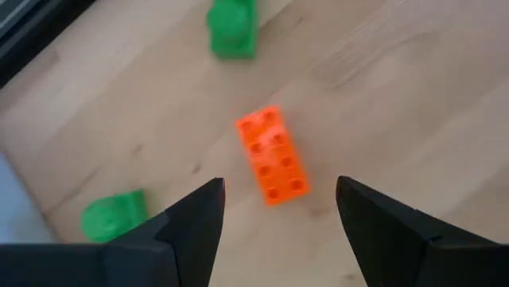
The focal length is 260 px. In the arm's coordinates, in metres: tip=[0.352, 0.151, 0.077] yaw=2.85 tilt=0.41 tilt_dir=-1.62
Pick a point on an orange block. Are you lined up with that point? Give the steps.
Orange block: at (274, 162)
Going straight down, the gripper lands at: (281, 179)
Gap right in the picture: about -0.005 m
Gap up in the picture: about 0.012 m
Picture right, in the arm's axes = (cos(yaw), sin(yaw)) = (cos(2.85), sin(2.85)) = (-0.958, 0.287)
Picture up, in the arm's axes = (-sin(yaw), cos(yaw)) = (-0.287, -0.958)
Move = gap right * picture right + gap up * picture up = -0.005 * (-0.958, 0.287) + 0.012 * (-0.287, -0.958) = (0.001, -0.013) m
Goal = tip + move = (0.352, 0.151) + (0.001, -0.013) = (0.353, 0.138) m
Length of the move = sqrt(0.001^2 + (-0.013)^2) = 0.013 m
Lined up (within 0.02 m)? 0.013 < 0.02, so yes
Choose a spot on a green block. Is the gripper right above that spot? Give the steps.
Green block: at (114, 214)
Going straight down, the gripper lands at: (281, 179)
Gap right in the picture: about -0.115 m
Gap up in the picture: about -0.024 m
Picture right, in the arm's axes = (cos(yaw), sin(yaw)) = (cos(2.85), sin(2.85)) = (-0.958, 0.287)
Picture up, in the arm's axes = (-sin(yaw), cos(yaw)) = (-0.287, -0.958)
Move = gap right * picture right + gap up * picture up = -0.115 * (-0.958, 0.287) + (-0.024) * (-0.287, -0.958) = (0.117, -0.010) m
Goal = tip + move = (0.352, 0.151) + (0.117, -0.010) = (0.469, 0.141) m
Length of the move = sqrt(0.117^2 + (-0.010)^2) = 0.117 m
Lined up (within 0.02 m)? 0.117 >= 0.02, so no
